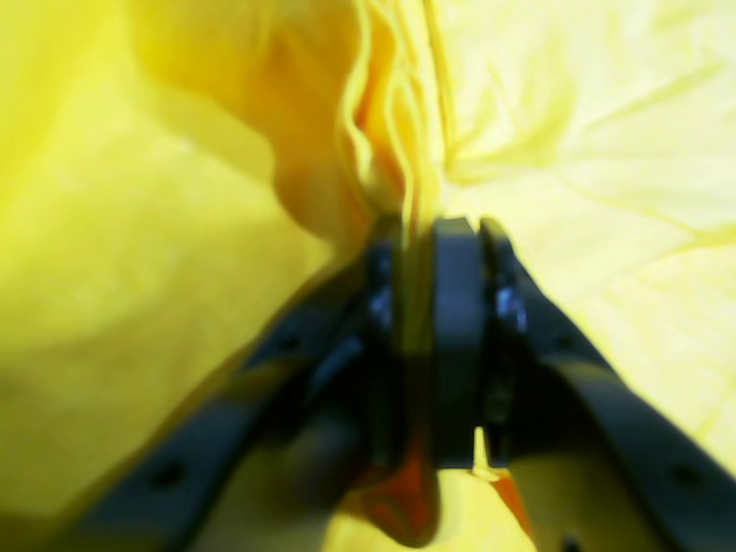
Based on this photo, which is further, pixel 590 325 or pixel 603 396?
pixel 590 325

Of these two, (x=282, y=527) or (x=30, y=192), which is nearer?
(x=282, y=527)

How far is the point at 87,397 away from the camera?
0.127 m

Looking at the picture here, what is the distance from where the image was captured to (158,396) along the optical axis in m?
0.127

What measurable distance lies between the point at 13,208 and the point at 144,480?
0.086 m

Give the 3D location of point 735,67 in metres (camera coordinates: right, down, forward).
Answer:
(0.163, -0.093, 0.239)

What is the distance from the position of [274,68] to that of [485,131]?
7.8cm

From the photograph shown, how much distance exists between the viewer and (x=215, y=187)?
0.140 m

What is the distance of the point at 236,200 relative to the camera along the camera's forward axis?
0.141 m

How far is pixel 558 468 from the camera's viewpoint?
0.077 m

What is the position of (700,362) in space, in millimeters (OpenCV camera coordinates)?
(126, 33, 210)

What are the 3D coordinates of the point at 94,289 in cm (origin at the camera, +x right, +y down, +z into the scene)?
(-5.6, 0.3, 12.8)

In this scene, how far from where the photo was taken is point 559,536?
0.079m

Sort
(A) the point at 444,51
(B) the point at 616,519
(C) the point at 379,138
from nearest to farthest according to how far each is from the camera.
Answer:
1. (B) the point at 616,519
2. (C) the point at 379,138
3. (A) the point at 444,51

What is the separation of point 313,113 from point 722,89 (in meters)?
0.195

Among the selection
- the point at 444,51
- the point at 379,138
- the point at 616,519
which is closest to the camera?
the point at 616,519

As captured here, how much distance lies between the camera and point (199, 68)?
137mm

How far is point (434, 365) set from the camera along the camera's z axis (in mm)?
94

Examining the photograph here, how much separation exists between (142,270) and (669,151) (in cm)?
18.6

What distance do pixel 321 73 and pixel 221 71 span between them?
0.025 metres

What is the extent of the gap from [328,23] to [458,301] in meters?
0.067

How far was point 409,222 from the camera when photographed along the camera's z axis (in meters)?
0.115
